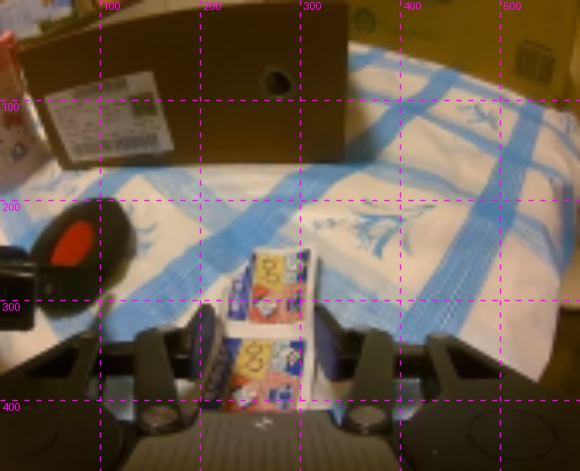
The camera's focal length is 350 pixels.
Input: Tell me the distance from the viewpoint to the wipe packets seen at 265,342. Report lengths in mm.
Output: 140
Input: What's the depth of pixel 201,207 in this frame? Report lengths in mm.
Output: 224
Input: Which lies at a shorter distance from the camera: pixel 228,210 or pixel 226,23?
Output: pixel 226,23
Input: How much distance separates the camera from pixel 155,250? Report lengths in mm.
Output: 200
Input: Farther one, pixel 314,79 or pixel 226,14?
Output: pixel 314,79
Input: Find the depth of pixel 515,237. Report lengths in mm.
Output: 194
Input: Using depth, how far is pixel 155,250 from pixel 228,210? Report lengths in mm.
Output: 53
